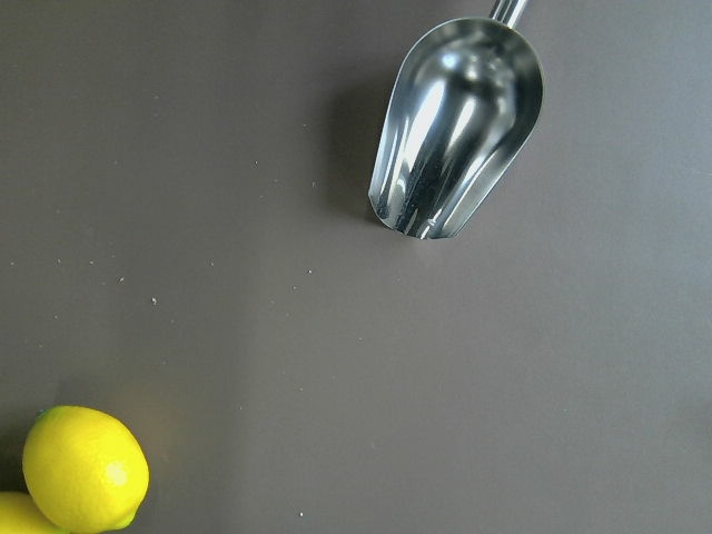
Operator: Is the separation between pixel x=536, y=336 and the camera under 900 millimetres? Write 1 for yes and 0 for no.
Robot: 1
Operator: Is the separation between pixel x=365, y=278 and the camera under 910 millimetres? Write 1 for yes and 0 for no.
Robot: 1
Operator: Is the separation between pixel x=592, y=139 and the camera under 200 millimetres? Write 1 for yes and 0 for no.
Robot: 0
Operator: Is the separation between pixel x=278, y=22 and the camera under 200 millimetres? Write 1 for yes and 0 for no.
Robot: 0
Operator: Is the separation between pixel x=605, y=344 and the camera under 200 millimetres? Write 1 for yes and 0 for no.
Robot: 0
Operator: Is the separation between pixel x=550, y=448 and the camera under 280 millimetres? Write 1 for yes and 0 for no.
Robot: 0
